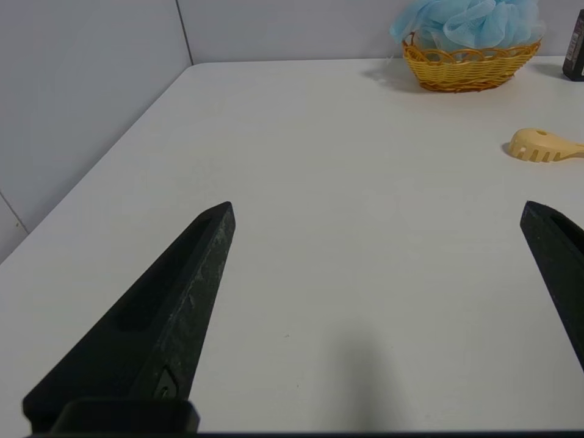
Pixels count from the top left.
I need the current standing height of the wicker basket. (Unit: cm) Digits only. 4.6
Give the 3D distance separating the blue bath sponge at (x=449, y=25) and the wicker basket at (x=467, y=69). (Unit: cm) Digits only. 5.4
